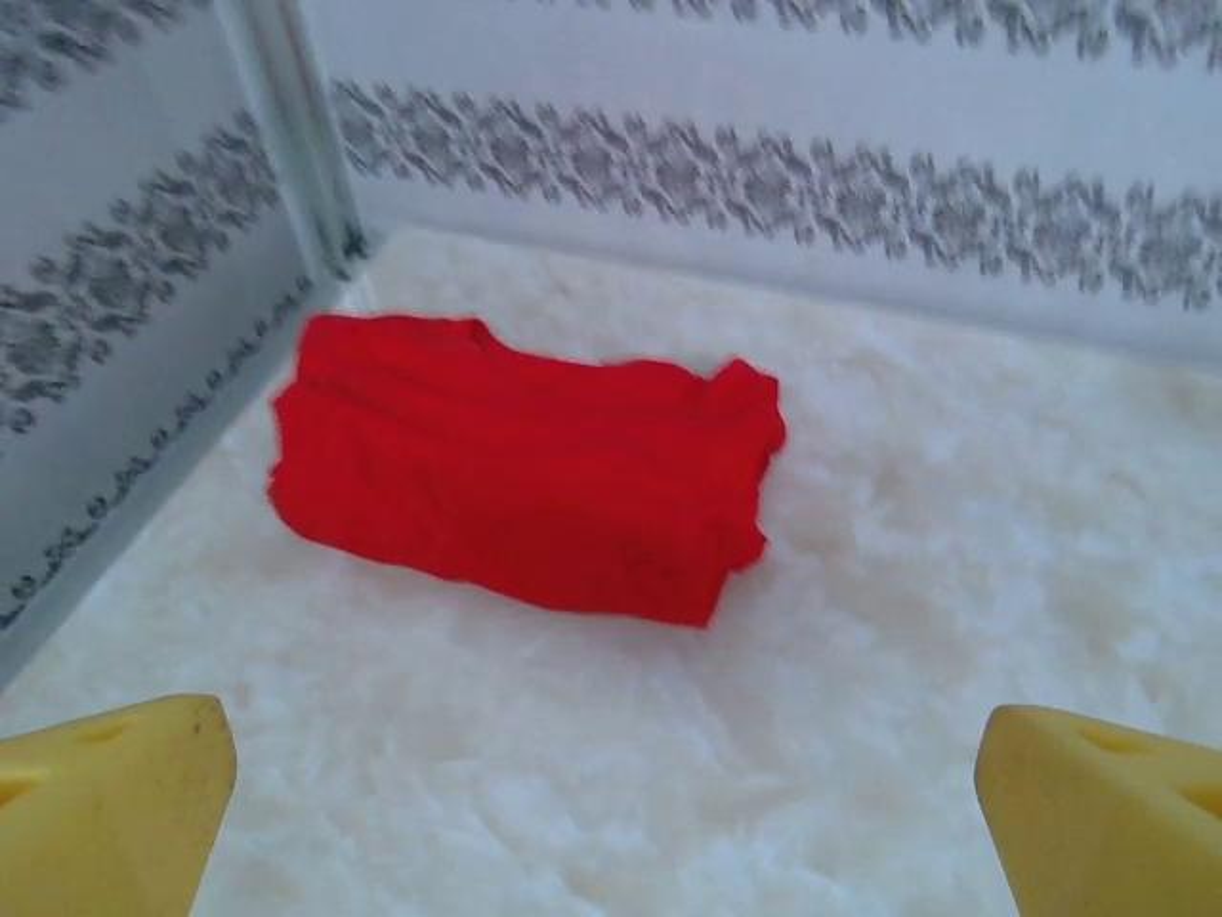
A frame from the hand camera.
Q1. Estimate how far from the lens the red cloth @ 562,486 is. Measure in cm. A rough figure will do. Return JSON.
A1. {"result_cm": 36}

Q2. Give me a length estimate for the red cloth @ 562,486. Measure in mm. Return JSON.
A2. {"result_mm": 235}

